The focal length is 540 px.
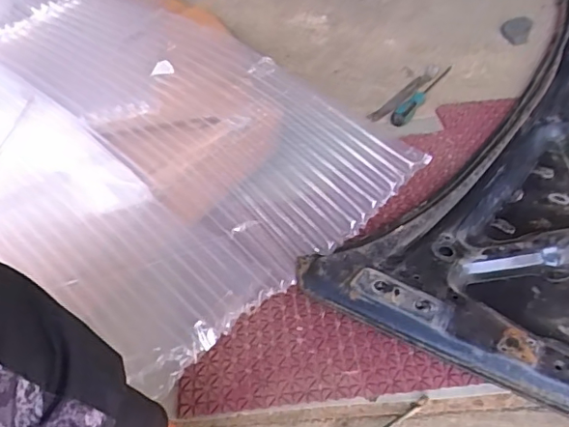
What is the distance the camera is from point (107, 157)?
80.4 centimetres

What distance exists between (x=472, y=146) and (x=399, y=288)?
409mm

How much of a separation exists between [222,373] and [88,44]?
756 mm

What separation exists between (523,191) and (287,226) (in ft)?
1.239

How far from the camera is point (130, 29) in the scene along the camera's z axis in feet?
3.619

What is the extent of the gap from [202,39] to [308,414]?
67.3 cm

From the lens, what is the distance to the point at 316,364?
711mm

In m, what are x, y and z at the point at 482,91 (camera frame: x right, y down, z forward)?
(0.383, -0.236, 1.045)

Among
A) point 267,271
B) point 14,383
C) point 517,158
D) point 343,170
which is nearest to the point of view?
point 14,383

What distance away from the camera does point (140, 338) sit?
57.8 cm

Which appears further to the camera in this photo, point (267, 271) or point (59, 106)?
point (59, 106)

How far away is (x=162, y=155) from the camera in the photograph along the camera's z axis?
0.796 meters

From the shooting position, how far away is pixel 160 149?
31.99 inches

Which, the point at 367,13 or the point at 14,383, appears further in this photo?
the point at 367,13

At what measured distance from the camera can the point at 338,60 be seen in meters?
1.191

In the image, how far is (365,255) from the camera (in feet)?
2.292

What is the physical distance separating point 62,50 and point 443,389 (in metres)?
0.968

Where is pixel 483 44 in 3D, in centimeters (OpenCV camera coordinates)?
(42.8, -36.3, 116.2)

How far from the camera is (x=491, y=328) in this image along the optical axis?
598 millimetres

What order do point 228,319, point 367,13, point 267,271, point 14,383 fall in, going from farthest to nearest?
point 367,13 > point 267,271 > point 228,319 > point 14,383

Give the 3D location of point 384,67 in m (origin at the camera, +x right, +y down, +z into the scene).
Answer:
(0.211, -0.307, 1.133)

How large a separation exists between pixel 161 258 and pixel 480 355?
38.3 cm
